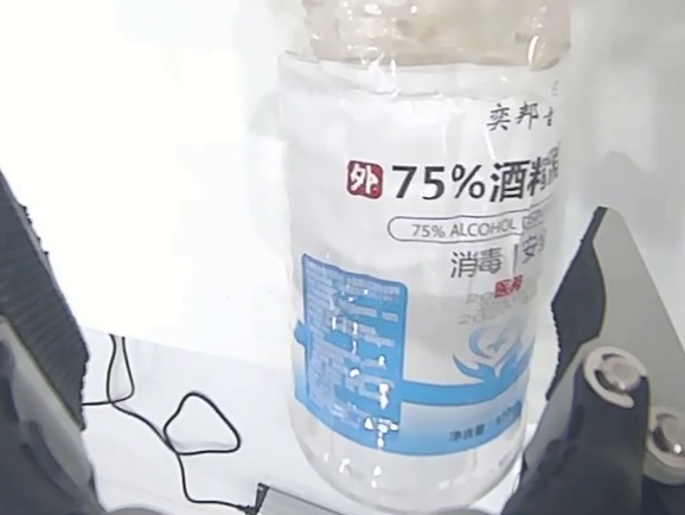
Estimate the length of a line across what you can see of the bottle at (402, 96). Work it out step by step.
True span ≈ 5.2 cm
Edges: (280, 95), (558, 98)
Span in the image = √((558 − 280)² + (98 − 95)²) = 278 px
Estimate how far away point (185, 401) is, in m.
1.138
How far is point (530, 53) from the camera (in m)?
0.098
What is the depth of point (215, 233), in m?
0.207
